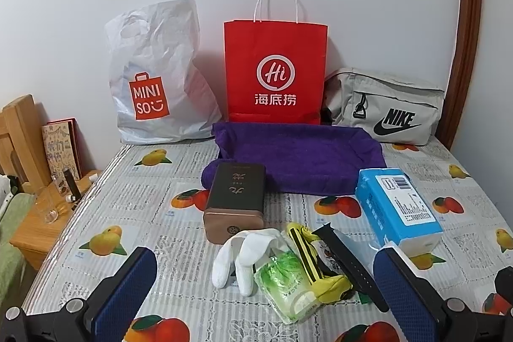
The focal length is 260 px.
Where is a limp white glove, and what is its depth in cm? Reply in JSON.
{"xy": [245, 249], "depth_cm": 30.0}
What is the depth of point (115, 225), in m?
0.373
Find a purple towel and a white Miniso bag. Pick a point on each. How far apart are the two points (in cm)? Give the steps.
Purple towel: at (313, 159), depth: about 54.6 cm
White Miniso bag: at (163, 98), depth: about 49.3 cm
Gap across the image: about 33.8 cm
Depth gap = 54.6 - 49.3 = 5.3 cm
Distance = sqrt(gap across the image^2 + depth gap^2) = sqrt(33.8^2 + 5.3^2) = 34.2 cm
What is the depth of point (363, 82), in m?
0.576
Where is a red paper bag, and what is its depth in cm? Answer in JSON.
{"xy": [275, 62], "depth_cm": 53.9}
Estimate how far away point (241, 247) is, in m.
0.309
